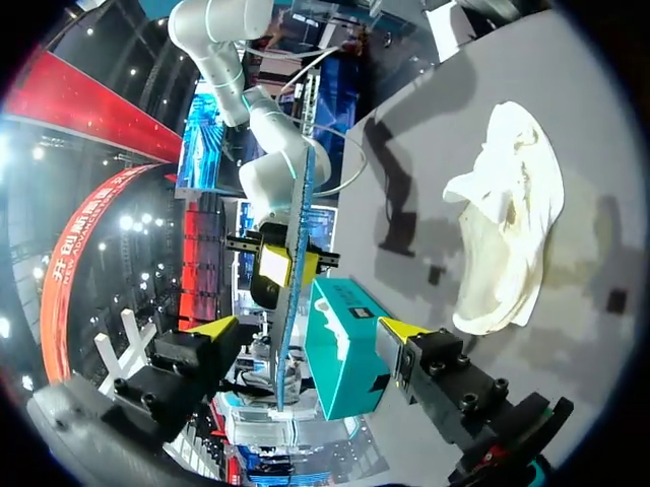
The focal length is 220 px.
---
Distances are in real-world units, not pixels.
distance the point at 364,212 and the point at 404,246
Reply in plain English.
Approximately 0.266 meters.
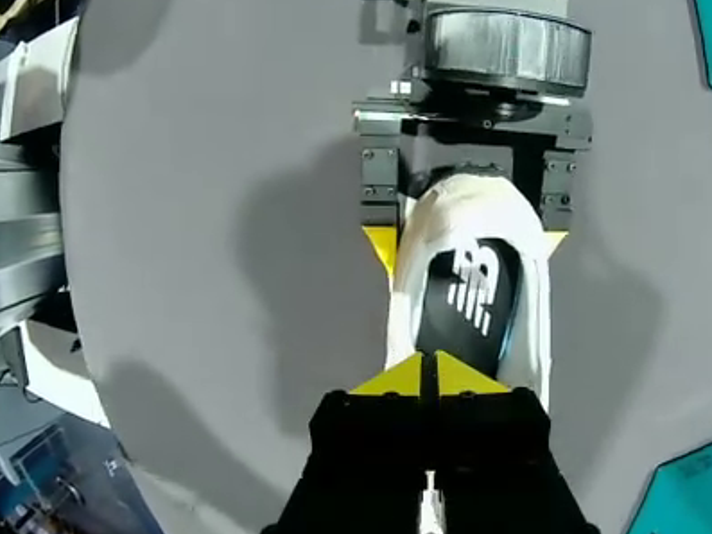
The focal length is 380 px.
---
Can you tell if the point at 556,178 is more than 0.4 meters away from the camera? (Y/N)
N
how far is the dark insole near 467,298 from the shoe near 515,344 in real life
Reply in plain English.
The distance is about 0.042 meters.
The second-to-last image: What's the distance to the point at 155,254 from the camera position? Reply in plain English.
Roughly 4.449 meters from the viewpoint.
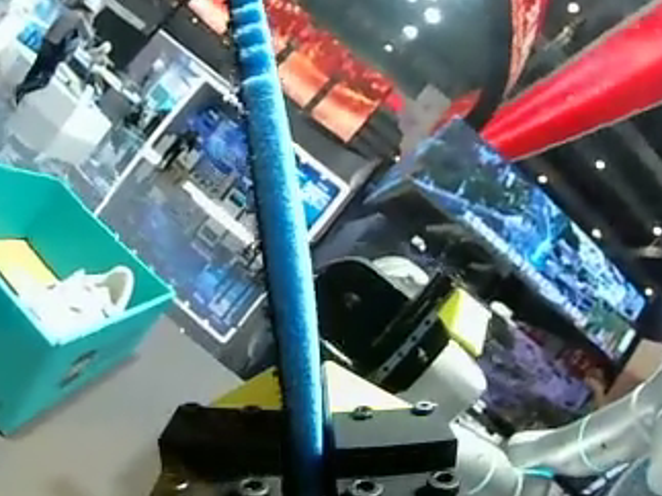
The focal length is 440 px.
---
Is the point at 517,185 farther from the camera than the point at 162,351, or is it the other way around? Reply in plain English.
The point at 517,185 is deeper.
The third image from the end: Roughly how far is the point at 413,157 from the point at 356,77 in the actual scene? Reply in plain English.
approx 2.610 meters
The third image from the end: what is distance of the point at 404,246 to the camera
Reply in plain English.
Approximately 0.471 meters.
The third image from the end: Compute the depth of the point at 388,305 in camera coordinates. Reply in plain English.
Roughly 0.511 meters from the viewpoint.
